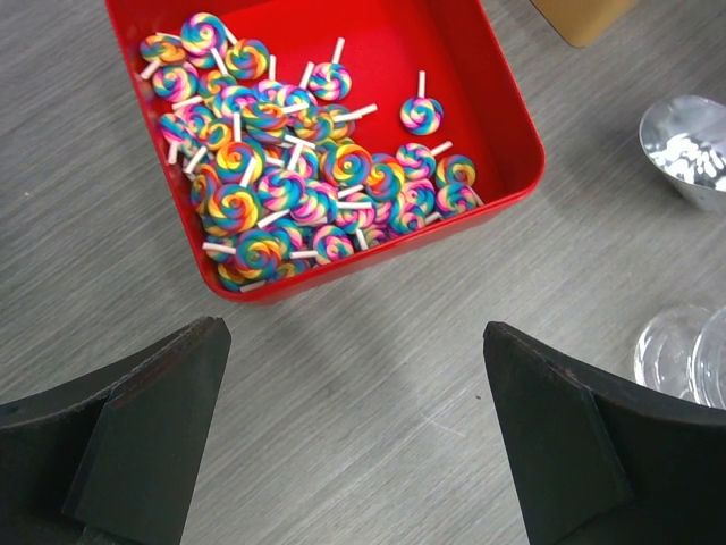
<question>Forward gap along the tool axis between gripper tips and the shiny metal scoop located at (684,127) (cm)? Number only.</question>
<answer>15.4</answer>
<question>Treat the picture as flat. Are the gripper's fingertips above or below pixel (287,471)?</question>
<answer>Above</answer>
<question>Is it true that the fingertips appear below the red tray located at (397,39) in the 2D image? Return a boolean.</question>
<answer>True</answer>
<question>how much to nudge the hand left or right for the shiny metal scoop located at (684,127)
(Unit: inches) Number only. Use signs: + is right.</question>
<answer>7.8</answer>
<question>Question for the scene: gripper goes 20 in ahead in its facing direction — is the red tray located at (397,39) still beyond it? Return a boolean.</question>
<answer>False</answer>
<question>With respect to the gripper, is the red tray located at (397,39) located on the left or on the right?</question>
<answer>right</answer>
